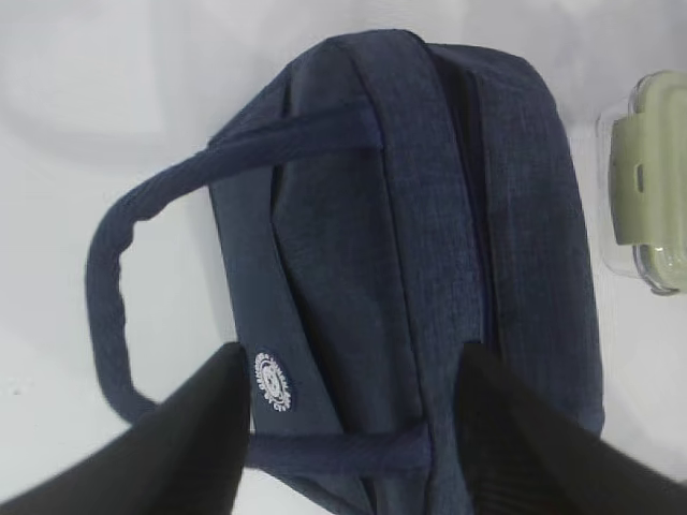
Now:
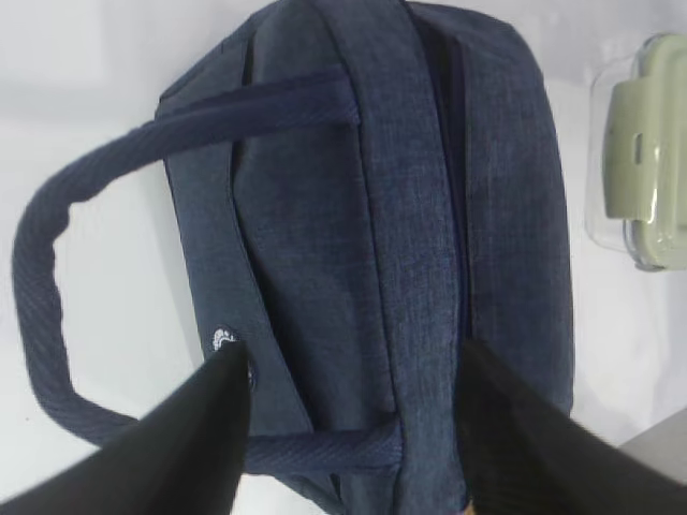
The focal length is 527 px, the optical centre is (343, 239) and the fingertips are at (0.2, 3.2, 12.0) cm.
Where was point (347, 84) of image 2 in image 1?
[371, 112]
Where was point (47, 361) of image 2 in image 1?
[112, 359]
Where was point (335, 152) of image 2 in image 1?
[362, 175]
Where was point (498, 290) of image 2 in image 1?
[523, 306]
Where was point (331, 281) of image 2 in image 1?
[360, 293]
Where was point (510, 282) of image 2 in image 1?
[533, 298]
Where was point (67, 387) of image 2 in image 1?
[127, 381]
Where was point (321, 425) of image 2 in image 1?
[352, 429]
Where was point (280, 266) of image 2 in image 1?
[315, 284]
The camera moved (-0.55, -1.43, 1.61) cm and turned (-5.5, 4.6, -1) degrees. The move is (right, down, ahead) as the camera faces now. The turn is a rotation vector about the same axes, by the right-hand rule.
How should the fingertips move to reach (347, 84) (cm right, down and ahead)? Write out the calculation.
In image 1: (371, 112)
Lens distortion: small
Corrected for the turn = (371, 112) rotated by (5.5, -4.6, 1) degrees = (332, 57)
Parallax in y = 57 - 84 = -27 px
Pixels from centre = 57 - 239 = -182 px
Depth = (focal length · move down - pixels from centre · move ahead) / parallax = (527 · (-1.43) - (-182) · 1.61) / (-27) = (-753.61 - (-293.02)) / (-27) = -460.59 / (-27) = 17.1 cm
Right of the camera = (x - centre x) · depth / focal length = (347 - 343) · 17.1 / 527 = 0.1 cm
Down from the camera = (y - centre y) · depth / focal length = (84 - 239) · 17.1 / 527 = -5.0 cm
Offset = (right, down, depth) - fingertips = (0.1, -5.0, 17.1) - (0.2, 3.2, 12.0) = (-0.1, -8.2, 5.1) cm
Between the fingers? no
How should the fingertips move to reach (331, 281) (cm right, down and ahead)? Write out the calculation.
In image 1: (360, 293)
Lens distortion: small
Corrected for the turn = (360, 293) rotated by (5.5, -4.6, 1) degrees = (317, 242)
Parallax in y = 242 - 281 = -39 px
Pixels from centre = 242 - 239 = 3 px
Depth = (focal length · move down - pixels from centre · move ahead) / parallax = (527 · (-1.43) - 3 · 1.61) / (-39) = (-753.61 - 4.83) / (-39) = -758.44 / (-39) = 19.4 cm
Right of the camera = (x - centre x) · depth / focal length = (331 - 343) · 19.4 / 527 = -0.4 cm
Down from the camera = (y - centre y) · depth / focal length = (281 - 239) · 19.4 / 527 = 1.5 cm
Offset = (right, down, depth) - fingertips = (-0.4, 1.5, 19.4) - (0.2, 3.2, 12.0) = (-0.6, -1.7, 7.4) cm
Between the fingers? no
